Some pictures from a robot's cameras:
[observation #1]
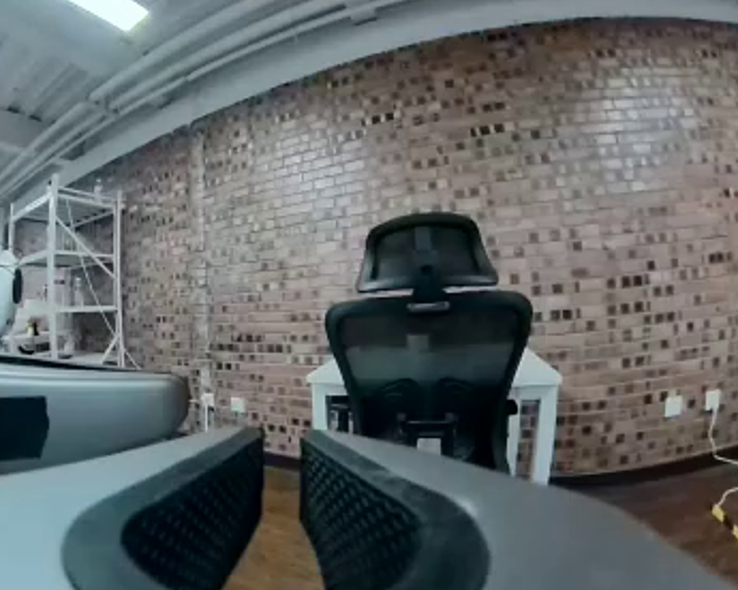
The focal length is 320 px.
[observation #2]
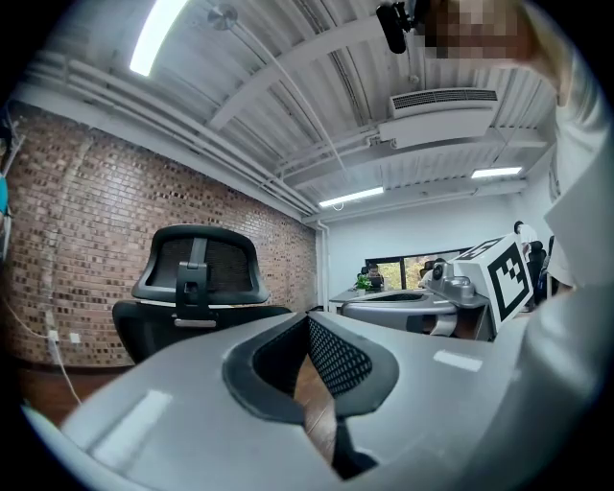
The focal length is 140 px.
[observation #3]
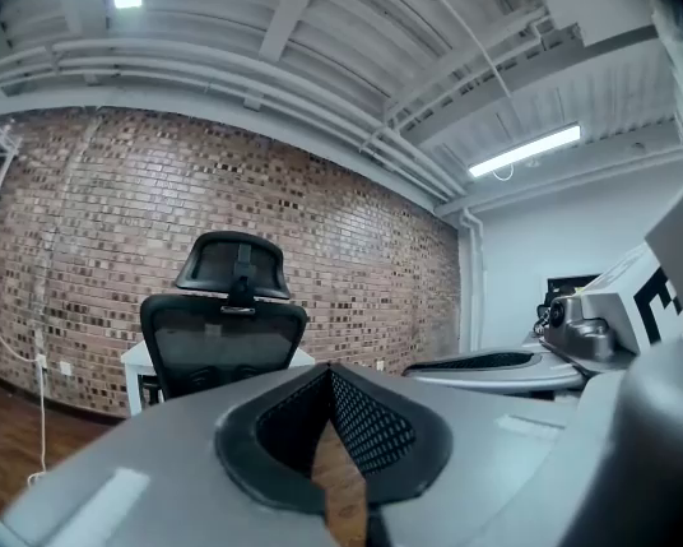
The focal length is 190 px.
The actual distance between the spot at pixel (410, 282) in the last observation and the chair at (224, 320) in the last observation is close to 206 cm.
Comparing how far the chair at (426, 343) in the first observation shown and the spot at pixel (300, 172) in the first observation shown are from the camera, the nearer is the chair at (426, 343) in the first observation shown.
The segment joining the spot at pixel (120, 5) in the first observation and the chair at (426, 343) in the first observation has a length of 179 cm.
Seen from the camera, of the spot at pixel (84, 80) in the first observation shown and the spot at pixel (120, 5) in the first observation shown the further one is the spot at pixel (84, 80) in the first observation shown.
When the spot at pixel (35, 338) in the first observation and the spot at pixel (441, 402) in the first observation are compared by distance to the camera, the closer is the spot at pixel (441, 402) in the first observation.
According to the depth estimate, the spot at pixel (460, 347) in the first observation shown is 81 cm from the camera.
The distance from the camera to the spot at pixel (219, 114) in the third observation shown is 111 cm.
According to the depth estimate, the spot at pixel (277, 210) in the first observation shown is 172 cm from the camera.
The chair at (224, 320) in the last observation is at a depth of 47 cm.
